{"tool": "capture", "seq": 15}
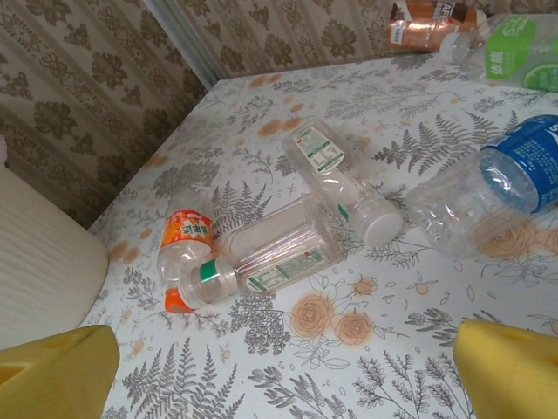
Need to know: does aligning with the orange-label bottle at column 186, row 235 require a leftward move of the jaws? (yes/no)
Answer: Yes
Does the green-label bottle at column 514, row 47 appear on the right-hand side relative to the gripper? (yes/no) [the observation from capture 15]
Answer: Yes
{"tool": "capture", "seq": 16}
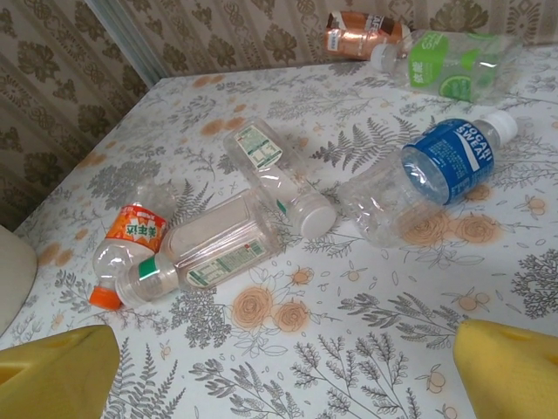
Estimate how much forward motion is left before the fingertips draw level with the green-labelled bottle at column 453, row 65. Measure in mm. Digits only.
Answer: 308
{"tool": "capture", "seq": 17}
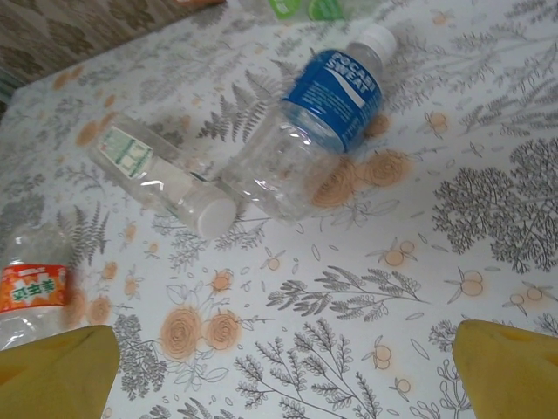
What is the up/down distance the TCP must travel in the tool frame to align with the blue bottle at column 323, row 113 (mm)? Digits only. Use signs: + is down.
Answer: -34
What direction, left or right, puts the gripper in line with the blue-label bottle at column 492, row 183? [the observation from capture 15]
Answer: right
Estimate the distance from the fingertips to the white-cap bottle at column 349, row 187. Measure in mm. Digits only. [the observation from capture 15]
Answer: 236
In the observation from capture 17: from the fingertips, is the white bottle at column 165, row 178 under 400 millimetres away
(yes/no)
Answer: Yes
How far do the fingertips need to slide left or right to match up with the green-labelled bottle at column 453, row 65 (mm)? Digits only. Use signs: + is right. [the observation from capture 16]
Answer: +179
